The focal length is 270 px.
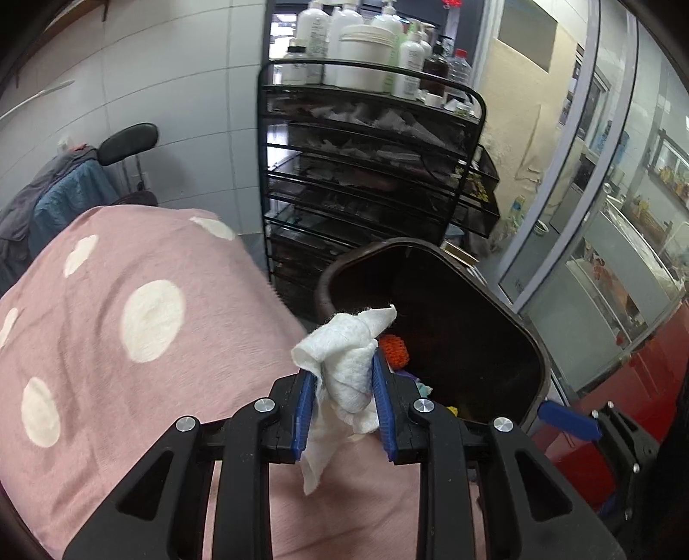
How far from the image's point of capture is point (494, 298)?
0.32m

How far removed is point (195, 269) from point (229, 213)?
1166mm

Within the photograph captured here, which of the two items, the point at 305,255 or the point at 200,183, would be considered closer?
the point at 305,255

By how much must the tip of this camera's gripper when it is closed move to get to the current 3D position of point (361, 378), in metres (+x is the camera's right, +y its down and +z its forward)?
(0.007, 0.005, -0.018)

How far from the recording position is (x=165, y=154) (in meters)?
0.87

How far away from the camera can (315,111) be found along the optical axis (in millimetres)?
462

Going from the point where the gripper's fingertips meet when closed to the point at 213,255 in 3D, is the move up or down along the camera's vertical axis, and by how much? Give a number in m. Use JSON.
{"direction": "up", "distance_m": 0.068}

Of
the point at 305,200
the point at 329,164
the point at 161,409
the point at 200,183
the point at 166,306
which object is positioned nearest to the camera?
the point at 161,409

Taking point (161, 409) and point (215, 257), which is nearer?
point (161, 409)

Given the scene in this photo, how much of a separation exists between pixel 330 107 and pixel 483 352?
540 millimetres

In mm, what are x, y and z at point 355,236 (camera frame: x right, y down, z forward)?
(25, -134, 667)

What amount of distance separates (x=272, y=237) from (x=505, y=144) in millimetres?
1535

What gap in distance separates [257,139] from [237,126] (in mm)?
575

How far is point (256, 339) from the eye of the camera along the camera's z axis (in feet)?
0.60

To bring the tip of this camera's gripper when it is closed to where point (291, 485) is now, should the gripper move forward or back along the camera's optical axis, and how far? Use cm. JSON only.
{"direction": "back", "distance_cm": 2.5}

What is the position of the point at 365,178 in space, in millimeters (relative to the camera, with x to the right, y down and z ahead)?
(45, -254, 573)

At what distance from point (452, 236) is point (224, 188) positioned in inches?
40.58

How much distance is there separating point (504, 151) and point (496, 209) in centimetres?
129.7

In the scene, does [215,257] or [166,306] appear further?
[215,257]

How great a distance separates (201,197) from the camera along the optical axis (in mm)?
1096

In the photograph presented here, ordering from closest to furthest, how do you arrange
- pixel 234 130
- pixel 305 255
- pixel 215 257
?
pixel 215 257 → pixel 305 255 → pixel 234 130

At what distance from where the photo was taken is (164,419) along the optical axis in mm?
133

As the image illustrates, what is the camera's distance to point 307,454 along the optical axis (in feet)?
0.36

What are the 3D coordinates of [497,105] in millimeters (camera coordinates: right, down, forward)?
(869, -1049, 1051)

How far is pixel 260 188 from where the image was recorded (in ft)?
2.06

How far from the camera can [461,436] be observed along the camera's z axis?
0.218 feet

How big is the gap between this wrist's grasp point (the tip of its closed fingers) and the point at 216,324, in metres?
0.11
